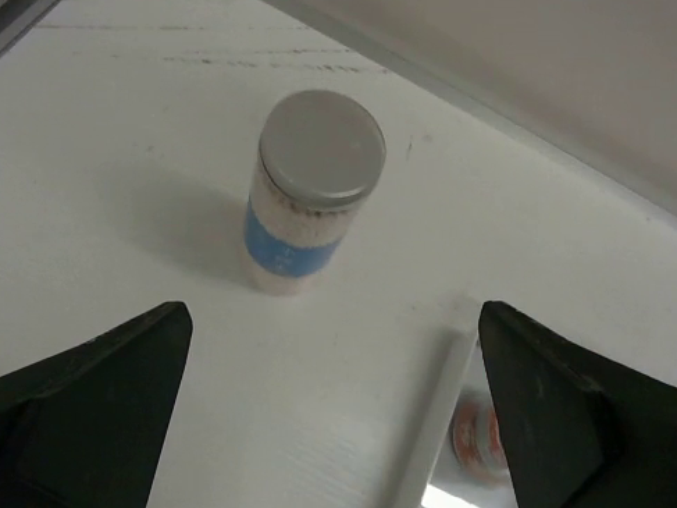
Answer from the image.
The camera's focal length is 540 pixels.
* **silver-lidded blue-labelled jar (x, y):** (312, 191)
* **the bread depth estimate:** Bread not found
* **the spot at pixel (207, 137) depth value:** 405 millimetres
* **the spot at pixel (294, 231) or the spot at pixel (384, 334) in front:** The spot at pixel (294, 231)
